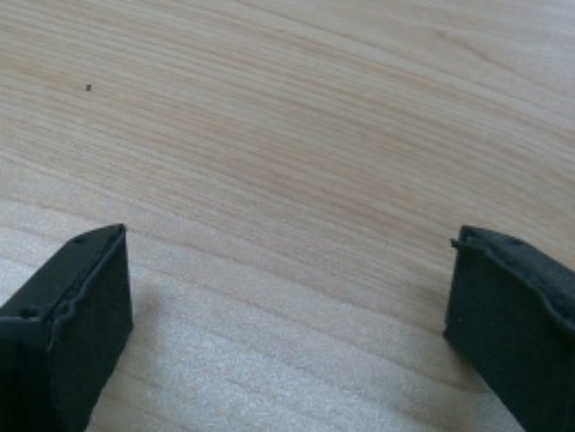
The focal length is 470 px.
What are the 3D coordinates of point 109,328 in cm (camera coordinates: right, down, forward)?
(-2.9, 1.8, 7.4)

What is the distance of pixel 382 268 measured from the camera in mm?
115

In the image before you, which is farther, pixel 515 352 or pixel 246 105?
pixel 246 105

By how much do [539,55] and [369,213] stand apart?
8.4cm

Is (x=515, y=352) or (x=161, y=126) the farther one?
(x=161, y=126)

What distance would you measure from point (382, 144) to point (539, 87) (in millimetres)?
55

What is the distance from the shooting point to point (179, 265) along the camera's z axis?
111mm

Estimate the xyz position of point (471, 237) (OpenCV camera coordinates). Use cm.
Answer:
(3.2, 0.4, 8.6)

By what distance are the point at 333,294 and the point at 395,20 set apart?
99mm

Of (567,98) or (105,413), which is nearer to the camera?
(105,413)

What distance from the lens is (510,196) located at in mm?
128

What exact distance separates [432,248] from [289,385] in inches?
1.91

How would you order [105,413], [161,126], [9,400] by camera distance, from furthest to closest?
[161,126] > [105,413] > [9,400]

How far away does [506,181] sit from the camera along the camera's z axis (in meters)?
0.130

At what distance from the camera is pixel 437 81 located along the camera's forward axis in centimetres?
14.7

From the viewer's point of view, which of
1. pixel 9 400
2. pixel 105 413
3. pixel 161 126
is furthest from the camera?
pixel 161 126

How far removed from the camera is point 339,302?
0.110 meters

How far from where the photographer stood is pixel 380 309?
0.110m

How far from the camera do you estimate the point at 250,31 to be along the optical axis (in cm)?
15.3

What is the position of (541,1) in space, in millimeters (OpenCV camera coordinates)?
(86, -73, 169)

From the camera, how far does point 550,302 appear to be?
69 mm

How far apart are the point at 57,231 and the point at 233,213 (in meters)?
0.044

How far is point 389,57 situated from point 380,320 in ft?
0.279
